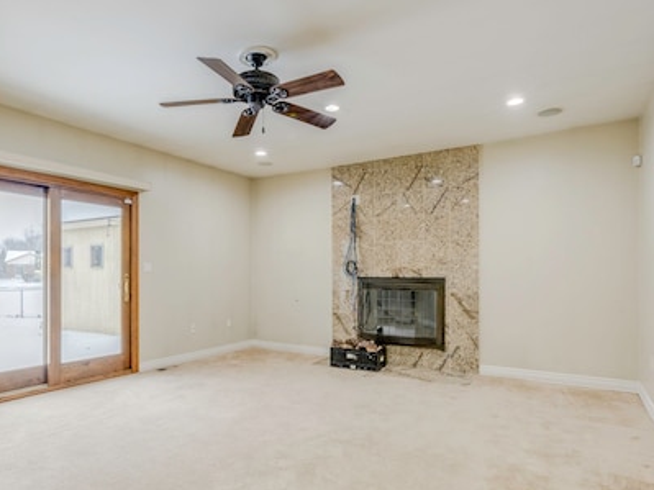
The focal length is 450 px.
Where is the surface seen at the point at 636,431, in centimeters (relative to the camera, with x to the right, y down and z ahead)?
(233, 143, 356)

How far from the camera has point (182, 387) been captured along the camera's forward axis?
4.51 m

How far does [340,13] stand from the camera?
2803 mm

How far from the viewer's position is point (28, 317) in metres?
4.24

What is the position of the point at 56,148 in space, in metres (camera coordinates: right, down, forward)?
(-2.81, -1.00, 4.44)

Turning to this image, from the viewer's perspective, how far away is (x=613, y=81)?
13.0ft

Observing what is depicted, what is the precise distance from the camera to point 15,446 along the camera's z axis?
2.86 m

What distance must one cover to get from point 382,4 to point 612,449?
3.29m

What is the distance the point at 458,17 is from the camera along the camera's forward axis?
2911 millimetres

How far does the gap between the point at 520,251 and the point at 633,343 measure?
1.41 meters

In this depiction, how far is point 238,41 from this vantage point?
3.02 m

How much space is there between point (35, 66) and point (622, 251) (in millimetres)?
5675

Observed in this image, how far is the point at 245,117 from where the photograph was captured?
3.39m

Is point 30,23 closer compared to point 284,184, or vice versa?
point 30,23

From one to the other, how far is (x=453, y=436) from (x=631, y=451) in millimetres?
1143

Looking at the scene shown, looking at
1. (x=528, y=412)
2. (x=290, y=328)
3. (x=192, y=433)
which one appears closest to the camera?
(x=192, y=433)

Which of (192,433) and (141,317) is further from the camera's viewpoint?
(141,317)

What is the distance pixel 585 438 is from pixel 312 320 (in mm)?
3868

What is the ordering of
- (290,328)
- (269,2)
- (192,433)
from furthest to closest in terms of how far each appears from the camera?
(290,328) → (192,433) → (269,2)

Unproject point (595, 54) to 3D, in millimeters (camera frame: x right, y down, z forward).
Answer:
(1913, -1358, 3504)

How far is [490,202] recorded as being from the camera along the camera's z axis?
5.58 meters

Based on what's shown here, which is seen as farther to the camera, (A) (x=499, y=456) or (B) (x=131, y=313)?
(B) (x=131, y=313)

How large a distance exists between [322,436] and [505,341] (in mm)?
3004
